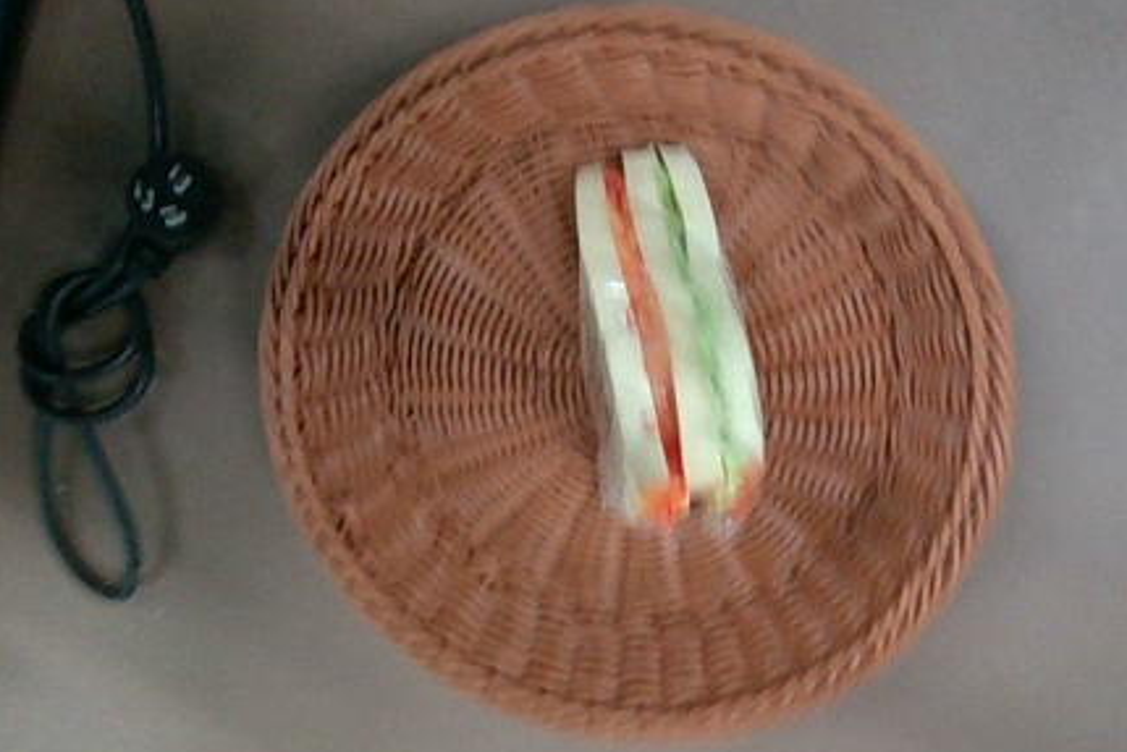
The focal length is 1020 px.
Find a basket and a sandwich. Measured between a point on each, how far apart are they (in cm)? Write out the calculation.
Basket: at (418, 441), depth ≈ 45.2 cm
Sandwich: at (669, 341), depth ≈ 34.1 cm
Difference across the image ≈ 11.3 cm
Depth difference = 45.2 - 34.1 = 11.1 cm
Distance = sqrt(difference across the image^2 + depth difference^2) = sqrt(11.3^2 + 11.1^2) = 15.8 cm
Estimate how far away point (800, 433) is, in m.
0.428
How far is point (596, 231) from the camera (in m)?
0.377
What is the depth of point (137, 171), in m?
0.416
